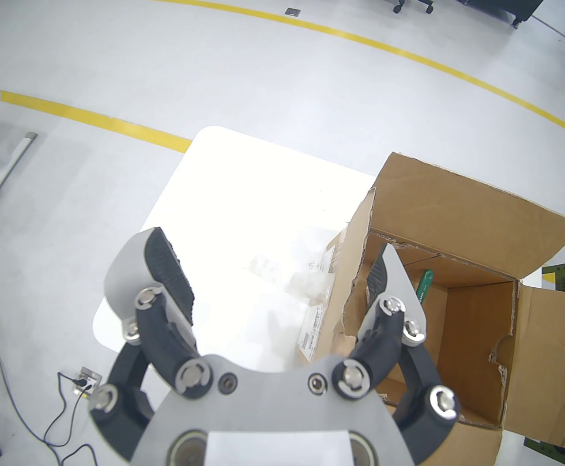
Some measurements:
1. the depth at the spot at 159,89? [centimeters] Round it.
~139 centimeters.
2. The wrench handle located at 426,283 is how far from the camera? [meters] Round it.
~0.40 meters.
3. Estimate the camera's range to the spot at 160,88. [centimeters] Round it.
~140 centimeters.
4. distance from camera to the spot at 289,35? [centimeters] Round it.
~158 centimeters.
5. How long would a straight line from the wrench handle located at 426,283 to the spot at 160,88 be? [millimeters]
~1843 millimeters.
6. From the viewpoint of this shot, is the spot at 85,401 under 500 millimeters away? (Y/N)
N.
